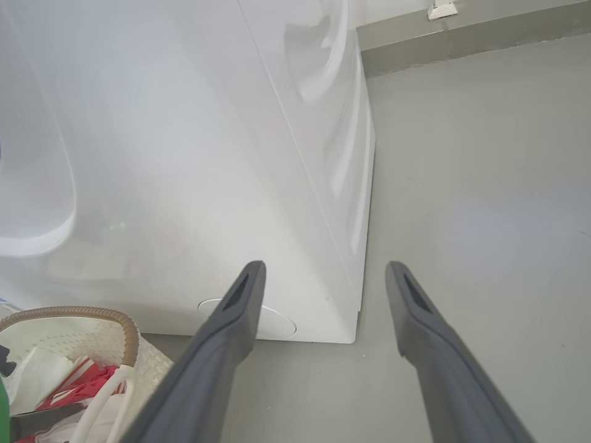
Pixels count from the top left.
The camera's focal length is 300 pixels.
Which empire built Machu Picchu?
The Inca Empire

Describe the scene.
A large, glossy white appliance stands on a plain floor near a wall. A light woven basket holding red and white items sits at the lower left, and two dark gripper fingers reach in from the bottom.

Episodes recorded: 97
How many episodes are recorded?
97 episodes have been recorded.

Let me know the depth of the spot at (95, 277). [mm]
291 millimetres

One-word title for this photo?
Laundry

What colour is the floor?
The floor is grey.

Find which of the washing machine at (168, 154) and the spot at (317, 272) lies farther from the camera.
The spot at (317, 272)

